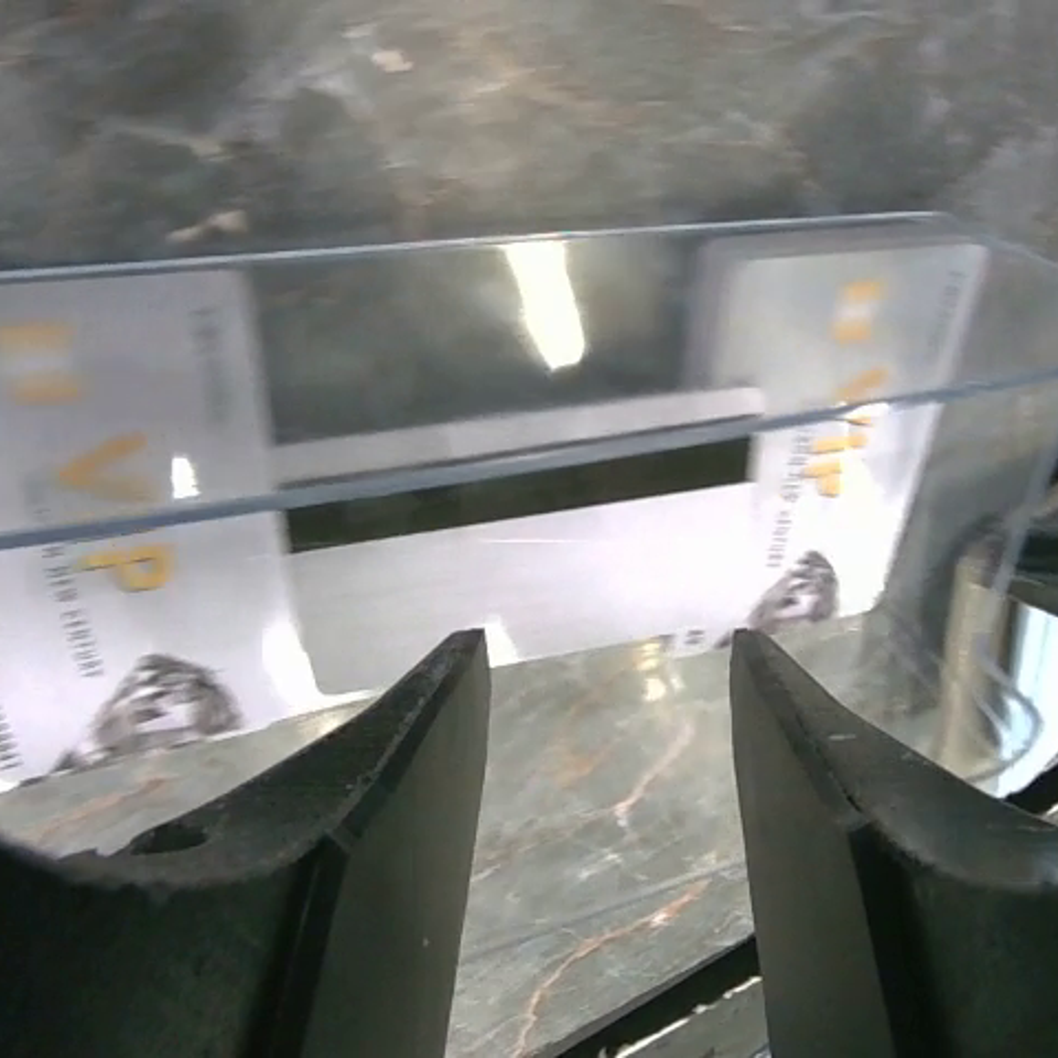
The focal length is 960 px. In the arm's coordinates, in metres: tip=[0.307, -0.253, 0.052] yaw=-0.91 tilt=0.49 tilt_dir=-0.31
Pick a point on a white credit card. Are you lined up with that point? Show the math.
White credit card: pixel (18, 406)
Going straight down, the gripper lands at: (524, 520)
Gap right in the picture ≈ -0.073 m
Gap up in the picture ≈ 0.039 m
Picture right, in the arm's axes = (cos(yaw), sin(yaw)) = (cos(-0.91), sin(-0.91)) = (0.614, -0.790)
Picture up, in the arm's axes = (-sin(yaw), cos(yaw)) = (0.790, 0.614)
Move = gap right × picture right + gap up × picture up = -0.073 × (0.614, -0.790) + 0.039 × (0.790, 0.614) = (-0.014, 0.082) m
New position = tip + move = (0.307, -0.253) + (-0.014, 0.082) = (0.293, -0.171) m
Length of the move = √((-0.014)² + 0.082²) = 0.083 m
Lined up (within 0.02 m)? 0.083 ≥ 0.02, so no
